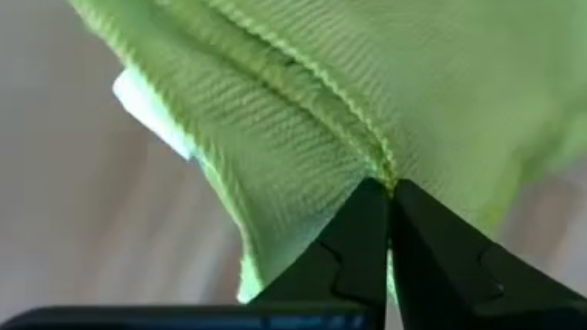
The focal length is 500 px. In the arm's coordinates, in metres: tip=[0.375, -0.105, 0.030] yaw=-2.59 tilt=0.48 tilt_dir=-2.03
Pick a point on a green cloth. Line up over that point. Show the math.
Green cloth: at (381, 2)
Going straight down, the gripper lands at: (331, 171)
Error right in the image ≈ 0.013 m
Error up in the image ≈ 0.047 m
Image right, in the arm's axes = (cos(yaw), sin(yaw)) = (cos(-2.59), sin(-2.59)) = (-0.852, -0.524)
Image up, in the arm's axes = (-sin(yaw), cos(yaw)) = (0.524, -0.852)
Move = error right · image right + error up · image up = 0.013 · (-0.852, -0.524) + 0.047 · (0.524, -0.852) = (0.014, -0.047) m
New position = tip + move = (0.375, -0.105) + (0.014, -0.047) = (0.389, -0.152) m
Length of the move = √(0.014² + (-0.047)²) = 0.049 m
Already lined up (within 0.02 m)? 0.049 ≥ 0.02, so no
